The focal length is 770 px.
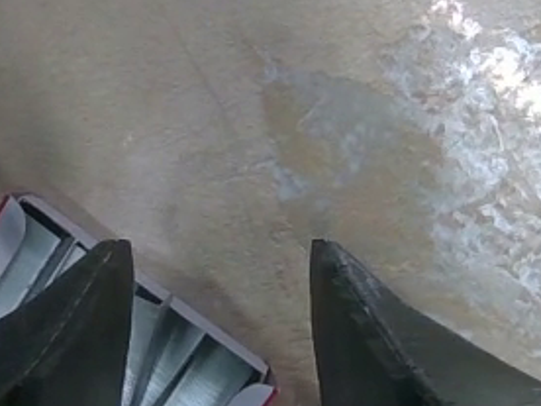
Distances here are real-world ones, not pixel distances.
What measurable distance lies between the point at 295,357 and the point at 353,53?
6.8 centimetres

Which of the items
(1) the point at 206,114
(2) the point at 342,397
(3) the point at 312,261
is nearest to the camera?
(2) the point at 342,397

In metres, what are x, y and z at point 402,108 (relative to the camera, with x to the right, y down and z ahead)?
(0.028, -0.020, 0.163)

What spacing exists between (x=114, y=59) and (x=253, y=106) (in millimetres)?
33

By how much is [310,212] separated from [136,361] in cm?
5.2

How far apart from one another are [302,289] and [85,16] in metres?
0.078

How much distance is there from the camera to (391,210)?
16.7cm

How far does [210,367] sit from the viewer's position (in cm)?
17.3

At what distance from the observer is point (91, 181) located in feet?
0.576

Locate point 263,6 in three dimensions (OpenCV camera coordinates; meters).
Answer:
(-0.002, -0.042, 0.164)

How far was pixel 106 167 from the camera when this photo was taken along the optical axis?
6.87 inches

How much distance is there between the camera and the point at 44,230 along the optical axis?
0.558 ft

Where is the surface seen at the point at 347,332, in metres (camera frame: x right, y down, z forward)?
(0.010, 0.017, 0.104)

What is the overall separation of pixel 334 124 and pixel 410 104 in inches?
0.65

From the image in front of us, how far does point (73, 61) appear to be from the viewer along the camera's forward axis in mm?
172

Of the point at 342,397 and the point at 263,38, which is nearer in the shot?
the point at 342,397

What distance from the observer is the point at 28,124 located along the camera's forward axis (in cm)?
17.6

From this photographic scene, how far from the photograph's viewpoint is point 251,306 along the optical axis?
0.574ft

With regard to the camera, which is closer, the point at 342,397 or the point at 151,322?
the point at 342,397

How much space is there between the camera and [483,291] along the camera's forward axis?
16.7 centimetres

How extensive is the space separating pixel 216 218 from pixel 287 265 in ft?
0.062

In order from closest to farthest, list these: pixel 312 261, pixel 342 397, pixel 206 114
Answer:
1. pixel 342 397
2. pixel 312 261
3. pixel 206 114
